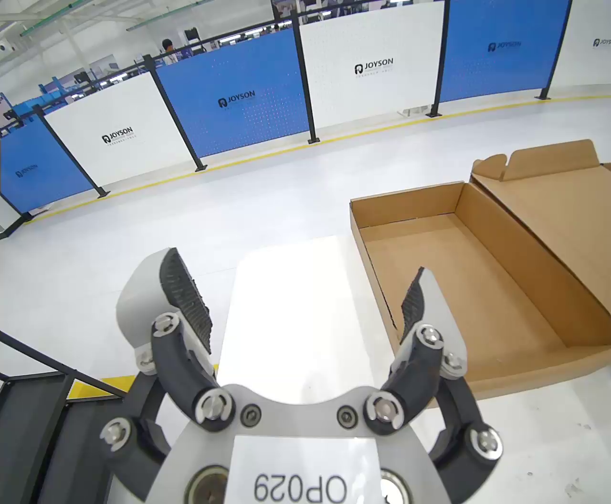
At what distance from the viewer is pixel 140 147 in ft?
8.243

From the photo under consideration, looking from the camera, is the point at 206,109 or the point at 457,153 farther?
the point at 206,109

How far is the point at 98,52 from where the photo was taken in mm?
2963

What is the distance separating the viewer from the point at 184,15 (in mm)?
2943

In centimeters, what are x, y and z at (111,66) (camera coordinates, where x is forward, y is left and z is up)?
(301.3, 267.0, 274.7)

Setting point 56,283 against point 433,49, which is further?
point 433,49

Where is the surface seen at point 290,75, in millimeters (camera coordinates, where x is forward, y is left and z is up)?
(2194, 59, 1793)

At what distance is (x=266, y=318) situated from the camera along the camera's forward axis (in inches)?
14.06

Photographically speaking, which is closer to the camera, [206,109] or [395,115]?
[206,109]

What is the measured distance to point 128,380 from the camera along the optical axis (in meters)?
1.066

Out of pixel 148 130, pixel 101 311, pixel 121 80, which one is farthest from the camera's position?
pixel 148 130

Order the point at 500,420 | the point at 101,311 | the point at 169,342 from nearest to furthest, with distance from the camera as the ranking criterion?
the point at 169,342, the point at 500,420, the point at 101,311

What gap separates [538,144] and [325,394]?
2695 millimetres

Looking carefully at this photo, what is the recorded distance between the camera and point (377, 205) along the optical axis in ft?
1.385

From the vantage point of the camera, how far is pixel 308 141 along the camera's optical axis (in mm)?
2563

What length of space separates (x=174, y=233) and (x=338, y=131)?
6.824 ft

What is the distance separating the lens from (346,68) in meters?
2.199

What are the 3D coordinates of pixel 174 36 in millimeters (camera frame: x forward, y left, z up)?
(3055, 1753, 3173)

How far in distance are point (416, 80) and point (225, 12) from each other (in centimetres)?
283.6

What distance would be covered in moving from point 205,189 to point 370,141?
173.8 cm

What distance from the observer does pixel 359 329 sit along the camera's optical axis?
32.2cm

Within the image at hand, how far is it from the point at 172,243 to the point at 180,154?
4.717ft

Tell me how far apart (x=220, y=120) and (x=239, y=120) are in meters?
0.204
